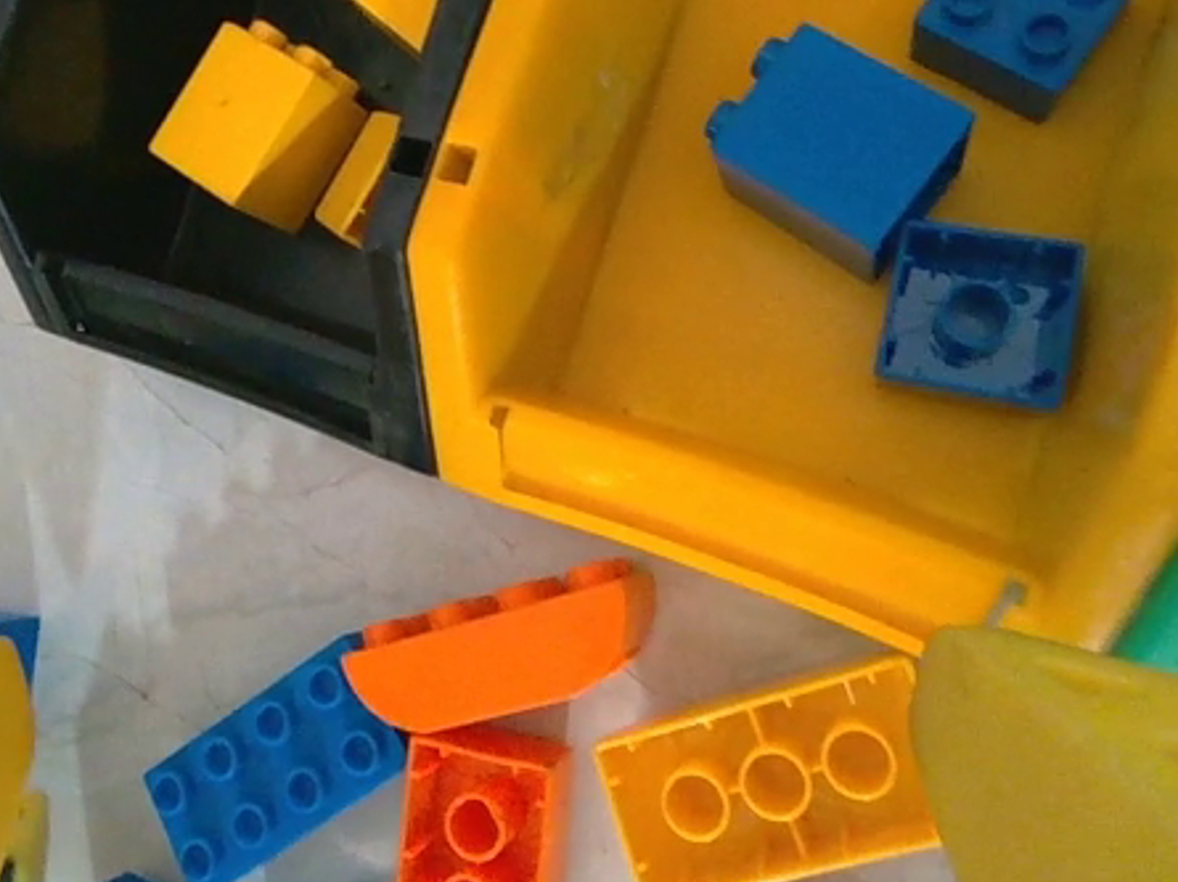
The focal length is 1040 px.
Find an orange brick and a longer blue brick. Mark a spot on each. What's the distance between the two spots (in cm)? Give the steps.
Orange brick: at (477, 835), depth ≈ 21.5 cm
Longer blue brick: at (273, 761), depth ≈ 23.4 cm
Difference across the image ≈ 4.6 cm
Depth difference = 23.4 - 21.5 = 1.9 cm
Total distance = √(difference across the image² + depth difference²) = √(4.6² + 1.9²) = 5.0 cm
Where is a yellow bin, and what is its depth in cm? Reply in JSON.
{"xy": [679, 186], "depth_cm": 24.2}
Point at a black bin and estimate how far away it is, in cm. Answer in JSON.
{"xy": [51, 107], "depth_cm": 24.5}
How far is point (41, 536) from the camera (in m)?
0.293
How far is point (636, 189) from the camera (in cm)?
24.6
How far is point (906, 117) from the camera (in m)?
0.196
